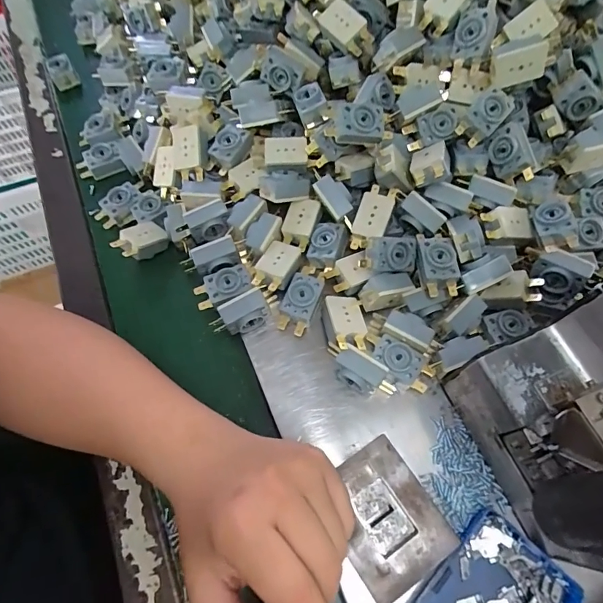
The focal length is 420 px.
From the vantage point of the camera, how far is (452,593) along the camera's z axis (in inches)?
10.43

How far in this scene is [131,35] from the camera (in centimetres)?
48.4

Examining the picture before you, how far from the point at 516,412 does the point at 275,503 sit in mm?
145

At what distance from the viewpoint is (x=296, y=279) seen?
13.52 inches

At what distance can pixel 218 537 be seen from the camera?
194mm

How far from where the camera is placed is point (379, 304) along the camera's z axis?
0.33 metres

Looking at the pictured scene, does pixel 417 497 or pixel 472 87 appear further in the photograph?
pixel 472 87

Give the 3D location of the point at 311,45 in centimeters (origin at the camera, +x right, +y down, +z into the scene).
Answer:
(0.9, -24.2, 39.5)

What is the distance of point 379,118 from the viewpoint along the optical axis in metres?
0.34

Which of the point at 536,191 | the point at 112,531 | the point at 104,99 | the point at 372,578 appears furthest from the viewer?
the point at 104,99

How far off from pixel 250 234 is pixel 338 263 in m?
0.08

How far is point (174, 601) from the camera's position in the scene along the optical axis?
28.5 centimetres

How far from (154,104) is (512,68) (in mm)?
333

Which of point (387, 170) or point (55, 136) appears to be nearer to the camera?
point (387, 170)

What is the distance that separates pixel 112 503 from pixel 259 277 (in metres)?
0.20

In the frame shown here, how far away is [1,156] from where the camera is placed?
1378mm

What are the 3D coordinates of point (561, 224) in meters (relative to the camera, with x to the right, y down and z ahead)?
(0.199, -0.059, 0.319)

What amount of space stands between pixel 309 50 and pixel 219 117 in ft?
0.35

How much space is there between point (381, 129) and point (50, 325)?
1.004 ft

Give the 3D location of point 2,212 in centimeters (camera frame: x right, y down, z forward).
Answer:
(-76.5, -22.7, 106.7)

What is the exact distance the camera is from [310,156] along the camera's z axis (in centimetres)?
36.7

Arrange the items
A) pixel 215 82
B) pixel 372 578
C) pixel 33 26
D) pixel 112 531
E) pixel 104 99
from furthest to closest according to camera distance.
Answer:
pixel 33 26 → pixel 104 99 → pixel 215 82 → pixel 112 531 → pixel 372 578

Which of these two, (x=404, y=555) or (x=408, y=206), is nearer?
(x=404, y=555)
